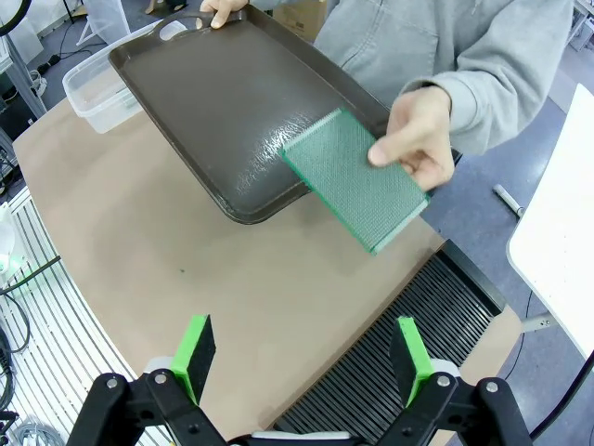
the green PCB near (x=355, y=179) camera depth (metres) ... 0.318
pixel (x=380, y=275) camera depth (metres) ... 0.594
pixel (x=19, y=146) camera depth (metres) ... 0.636
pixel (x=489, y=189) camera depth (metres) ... 1.752
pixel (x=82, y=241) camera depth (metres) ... 0.568
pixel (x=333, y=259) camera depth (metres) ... 0.599
